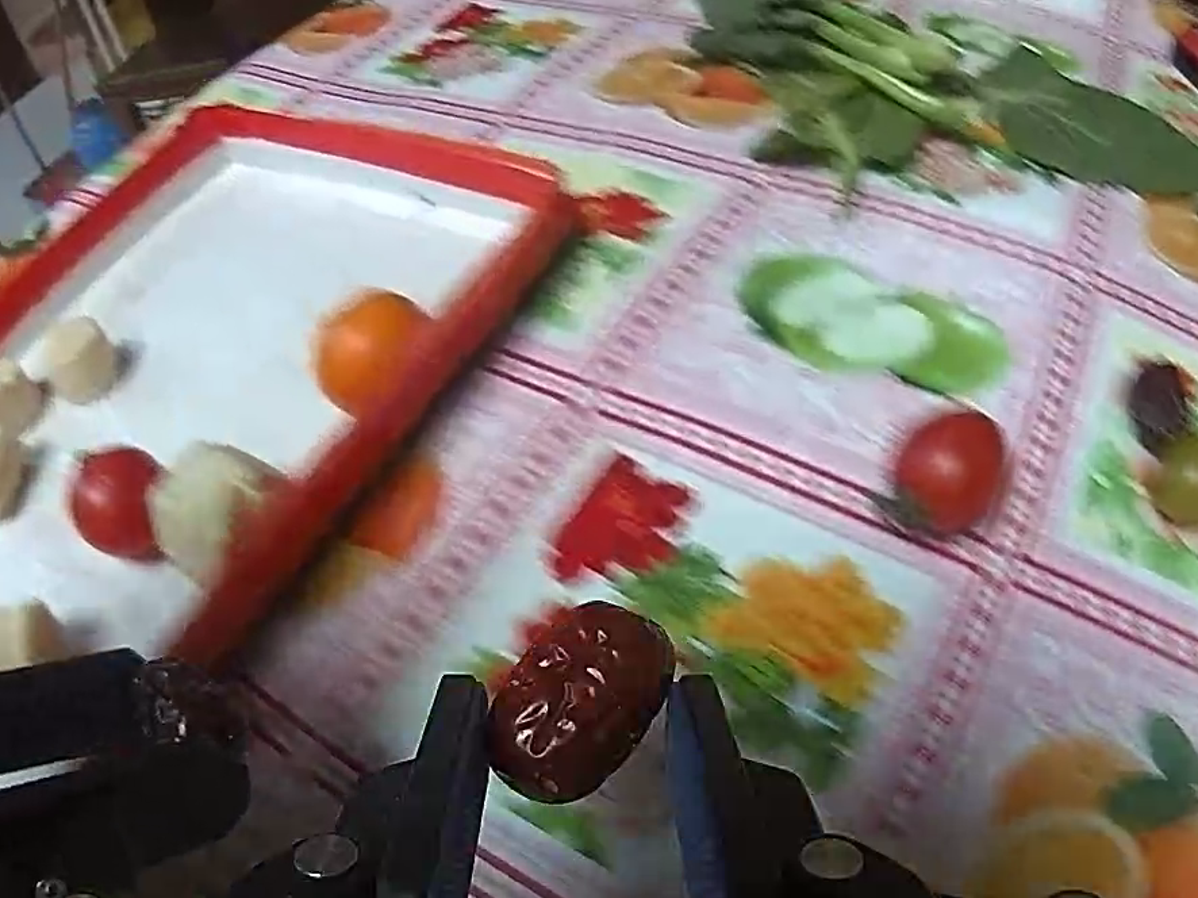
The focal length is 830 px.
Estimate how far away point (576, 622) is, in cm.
12.1
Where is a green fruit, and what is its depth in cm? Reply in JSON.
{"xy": [1190, 474], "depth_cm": 17.0}
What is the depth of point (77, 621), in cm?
21.1
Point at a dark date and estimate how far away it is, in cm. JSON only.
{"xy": [1156, 392], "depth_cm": 18.9}
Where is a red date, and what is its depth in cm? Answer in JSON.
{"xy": [578, 701], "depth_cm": 11.0}
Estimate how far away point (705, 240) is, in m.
0.269
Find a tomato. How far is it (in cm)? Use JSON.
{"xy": [949, 460], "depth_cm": 17.5}
